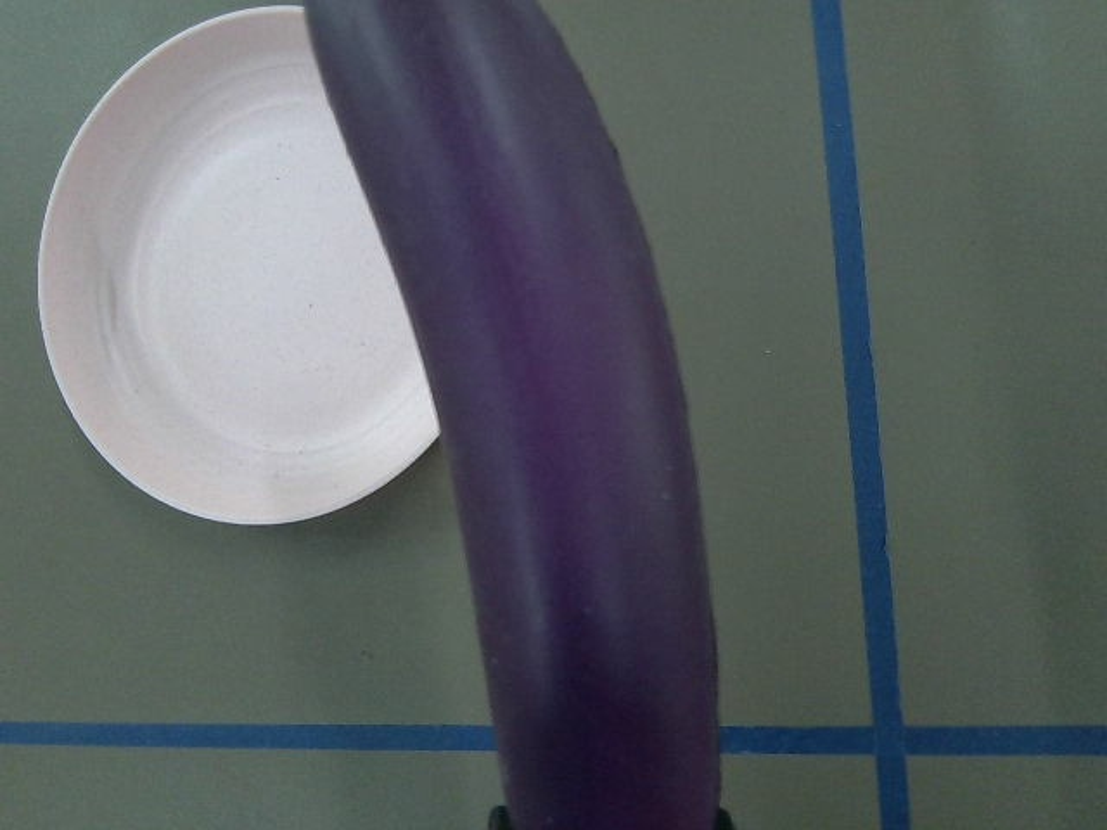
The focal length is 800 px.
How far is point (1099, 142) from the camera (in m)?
0.274
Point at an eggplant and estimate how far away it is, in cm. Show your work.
Position in the image: (554, 434)
Edge pixels: (442, 432), (679, 378)
Size in the image = √((679 − 442)² + (432 − 378)²) = 243 px
Real size ≈ 3.5 cm
Depth = focal length × real size ÷ size in the image = 800 × 3.5 ÷ 243 = 11.5 cm
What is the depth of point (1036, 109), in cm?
27.8
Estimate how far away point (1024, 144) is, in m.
0.279
